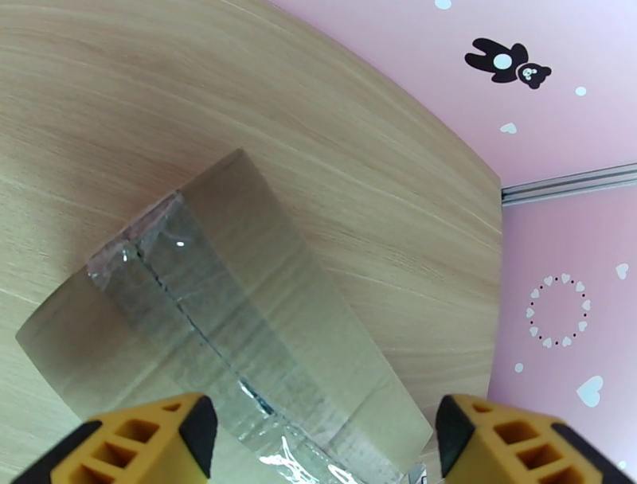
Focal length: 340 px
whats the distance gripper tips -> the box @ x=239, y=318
approx 64 millimeters

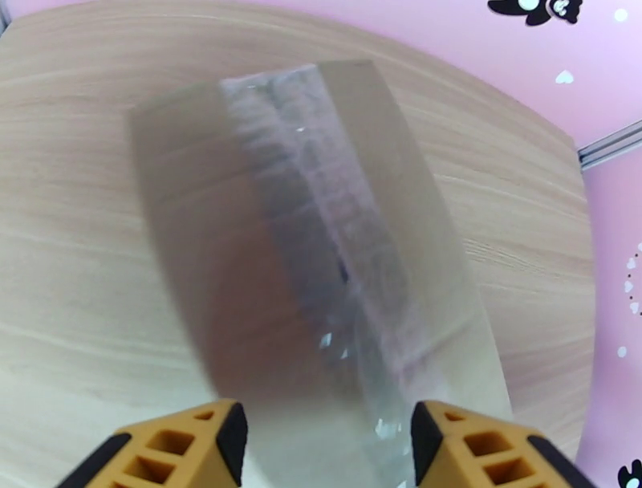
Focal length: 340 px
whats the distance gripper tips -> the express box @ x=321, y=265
approx 58 millimeters

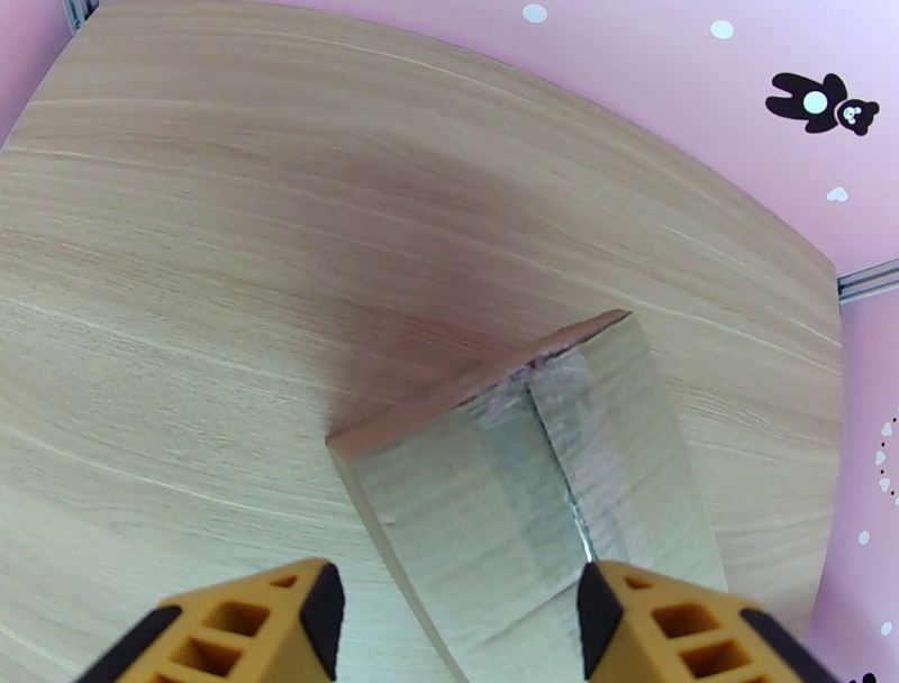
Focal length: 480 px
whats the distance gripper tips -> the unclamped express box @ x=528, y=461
approx 77 millimeters

